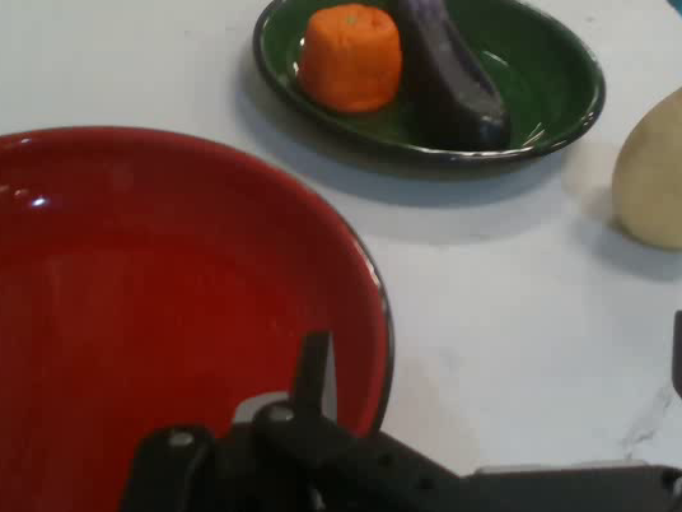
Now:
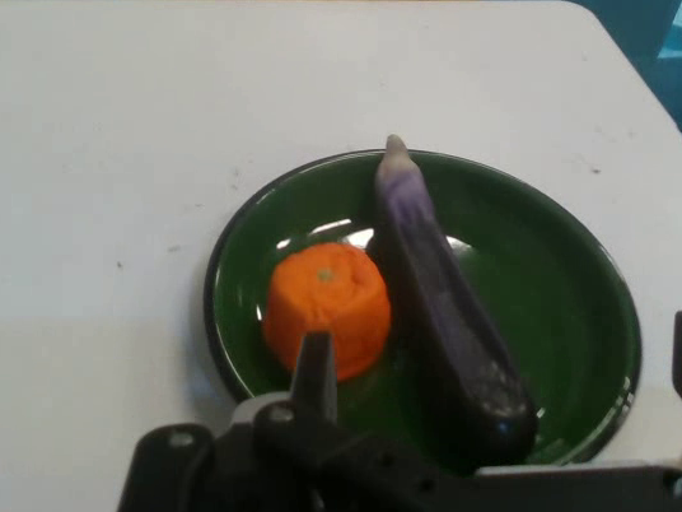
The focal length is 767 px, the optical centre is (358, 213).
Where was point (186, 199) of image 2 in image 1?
[241, 2]
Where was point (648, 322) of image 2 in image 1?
[617, 107]
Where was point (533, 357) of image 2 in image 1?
[517, 115]
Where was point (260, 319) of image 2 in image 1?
[296, 69]
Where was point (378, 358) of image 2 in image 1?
[389, 101]
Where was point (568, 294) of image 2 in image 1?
[550, 77]
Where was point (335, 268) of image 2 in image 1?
[359, 15]
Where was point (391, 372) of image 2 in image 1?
[399, 111]
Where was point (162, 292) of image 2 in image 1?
[219, 51]
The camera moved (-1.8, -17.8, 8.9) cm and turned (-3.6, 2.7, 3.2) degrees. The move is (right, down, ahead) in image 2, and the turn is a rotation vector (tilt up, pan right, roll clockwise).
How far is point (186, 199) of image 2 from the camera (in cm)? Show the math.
Match in image 1: (241, 2)
Lens distortion: small
Corrected for the turn = (241, 2) rotated by (3.6, -2.7, -3.2) degrees = (188, -45)
Disparity in y = -45 - 199 = -244 px
Pixels from centre = -45 - 213 = -258 px
Depth = (focal length · move down - pixels from centre · move ahead) / disparity = (767 · (-17.8) - (-258) · 8.9) / (-244) = (-13652.6 - (-2296.2)) / (-244) = -11356.4 / (-244) = 46.5 cm
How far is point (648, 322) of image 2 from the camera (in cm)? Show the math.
Match in image 1: (617, 107)
Lens distortion: small
Corrected for the turn = (617, 107) rotated by (3.6, -2.7, -3.2) degrees = (572, 46)
Disparity in y = 46 - 322 = -276 px
Pixels from centre = 46 - 213 = -167 px
Depth = (focal length · move down - pixels from centre · move ahead) / disparity = (767 · (-17.8) - (-167) · 8.9) / (-276) = (-13652.6 - (-1486.3)) / (-276) = -12166.3 / (-276) = 44.1 cm
